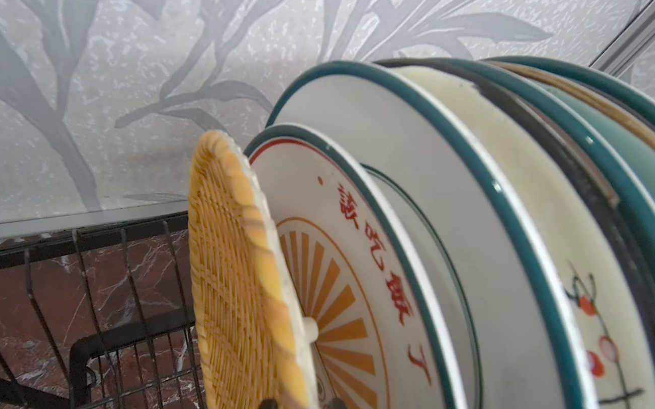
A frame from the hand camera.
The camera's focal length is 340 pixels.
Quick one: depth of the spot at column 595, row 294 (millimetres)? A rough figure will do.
82 millimetres
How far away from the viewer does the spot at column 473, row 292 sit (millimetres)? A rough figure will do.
80 millimetres
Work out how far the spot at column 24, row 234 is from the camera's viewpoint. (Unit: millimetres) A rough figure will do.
407 millimetres
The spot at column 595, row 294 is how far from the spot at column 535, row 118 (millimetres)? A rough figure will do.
44 millimetres
